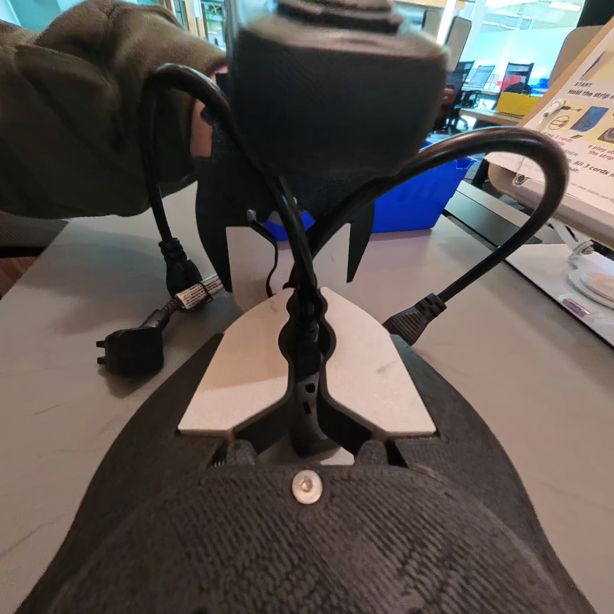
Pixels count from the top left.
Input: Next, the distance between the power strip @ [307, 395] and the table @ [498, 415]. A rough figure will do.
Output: The 3D distance between the power strip @ [307, 395] and the table @ [498, 415] comes to 15 centimeters.
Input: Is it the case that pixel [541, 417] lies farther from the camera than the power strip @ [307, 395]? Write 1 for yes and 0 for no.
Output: 1
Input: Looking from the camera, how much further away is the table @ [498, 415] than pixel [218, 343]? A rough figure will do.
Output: The extra depth of the table @ [498, 415] over pixel [218, 343] is 10 centimeters.
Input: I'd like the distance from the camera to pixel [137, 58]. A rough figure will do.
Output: Seen from the camera, pixel [137, 58] lies at a depth of 14 centimeters.
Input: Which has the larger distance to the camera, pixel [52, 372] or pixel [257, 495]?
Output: When pixel [52, 372] and pixel [257, 495] are compared by camera distance, the farther is pixel [52, 372].
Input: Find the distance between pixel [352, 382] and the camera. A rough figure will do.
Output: The distance from the camera to pixel [352, 382] comes out to 8 centimeters.
